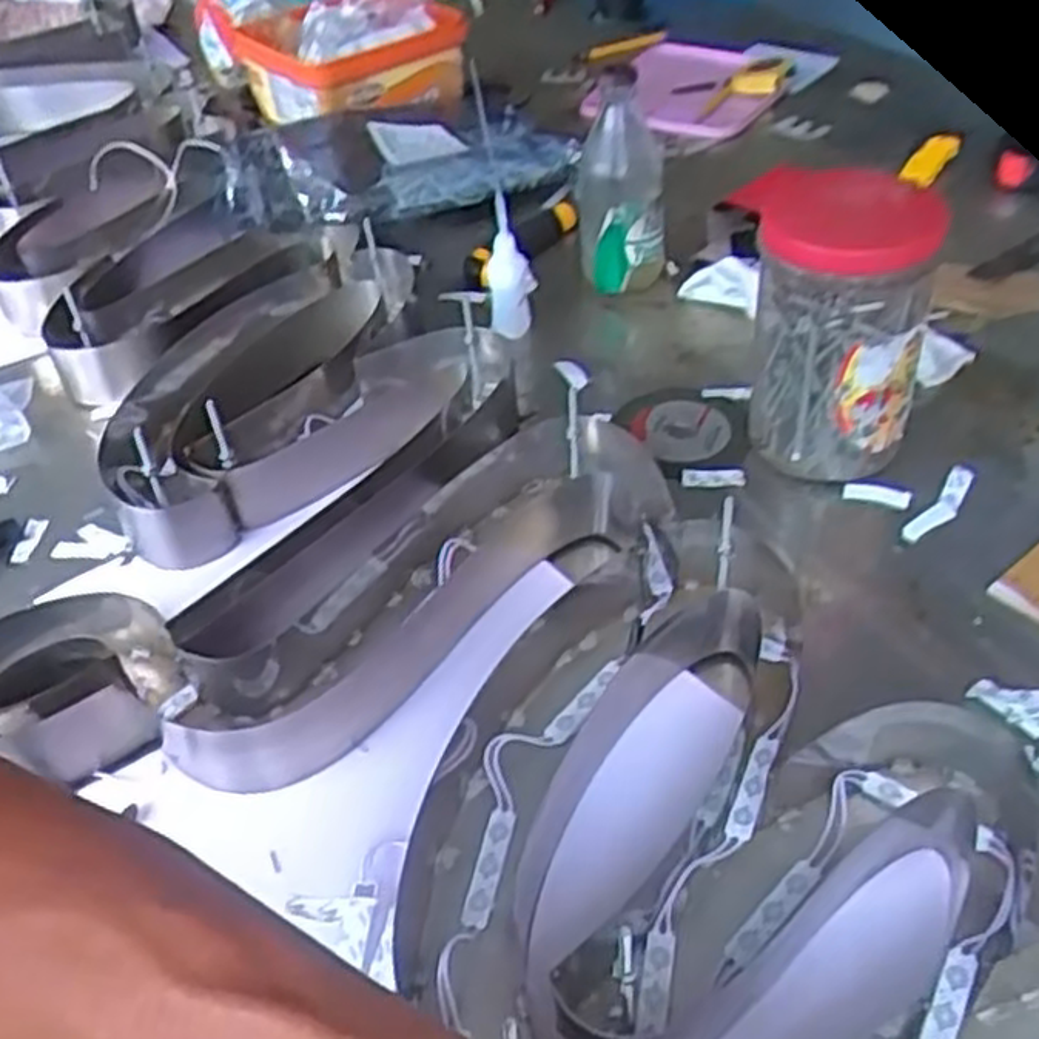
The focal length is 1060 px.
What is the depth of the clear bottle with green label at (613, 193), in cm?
82.7
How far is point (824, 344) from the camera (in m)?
0.604
